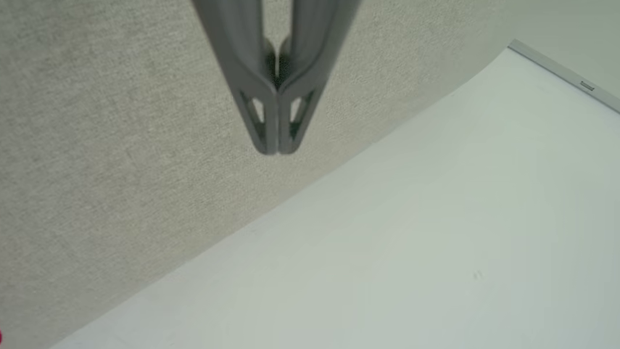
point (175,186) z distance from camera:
278 millimetres
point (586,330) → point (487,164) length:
362 millimetres
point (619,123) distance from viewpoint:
992 millimetres
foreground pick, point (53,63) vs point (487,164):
Point (53,63)
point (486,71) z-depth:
1048 millimetres
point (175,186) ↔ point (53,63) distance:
139 millimetres
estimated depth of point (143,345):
526 millimetres
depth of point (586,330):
656 millimetres
